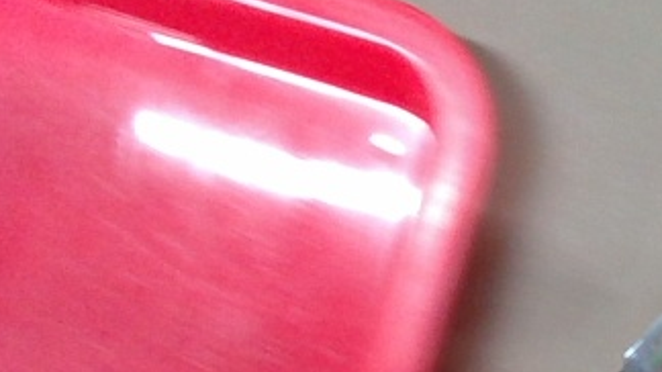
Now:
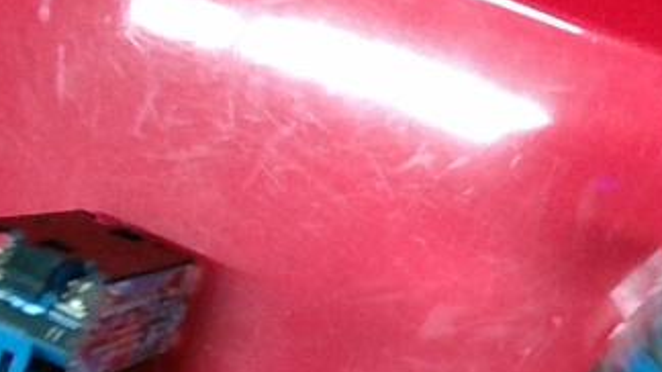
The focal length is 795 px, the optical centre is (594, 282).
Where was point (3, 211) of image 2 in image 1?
out of view
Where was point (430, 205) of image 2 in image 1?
[16, 155]
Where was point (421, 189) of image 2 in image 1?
[10, 144]
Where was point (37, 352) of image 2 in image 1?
out of view
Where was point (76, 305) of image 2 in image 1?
out of view
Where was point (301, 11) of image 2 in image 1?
out of view
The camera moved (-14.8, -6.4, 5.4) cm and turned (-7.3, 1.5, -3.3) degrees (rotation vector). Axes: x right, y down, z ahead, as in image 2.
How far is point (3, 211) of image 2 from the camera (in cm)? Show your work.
In image 1: out of view, so can't triangulate
Estimated depth ~ 18.7 cm
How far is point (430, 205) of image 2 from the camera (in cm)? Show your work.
In image 1: (16, 155)
Lens distortion: too large to triangulate
Estimated depth ~ 18.2 cm
